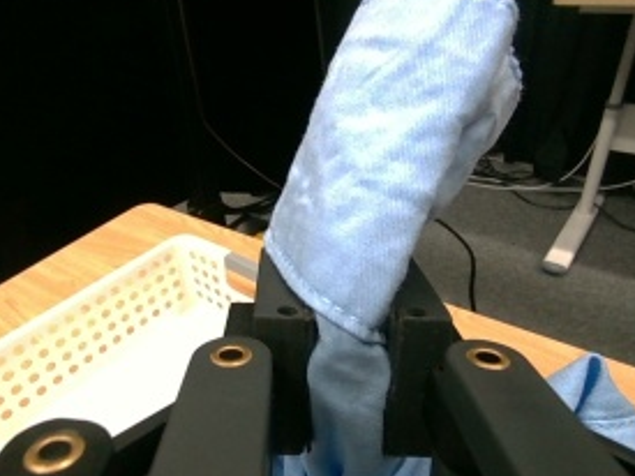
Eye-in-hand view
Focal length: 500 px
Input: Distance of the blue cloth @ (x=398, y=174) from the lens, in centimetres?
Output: 7.8 centimetres
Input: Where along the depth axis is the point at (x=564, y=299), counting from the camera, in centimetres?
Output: 141.5 centimetres
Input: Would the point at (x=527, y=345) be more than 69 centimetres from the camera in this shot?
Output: No
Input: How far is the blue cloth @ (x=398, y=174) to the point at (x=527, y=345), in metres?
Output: 0.417 metres
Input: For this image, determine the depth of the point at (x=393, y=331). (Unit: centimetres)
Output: 8.1 centimetres
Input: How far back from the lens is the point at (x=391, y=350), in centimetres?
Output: 8.2 centimetres
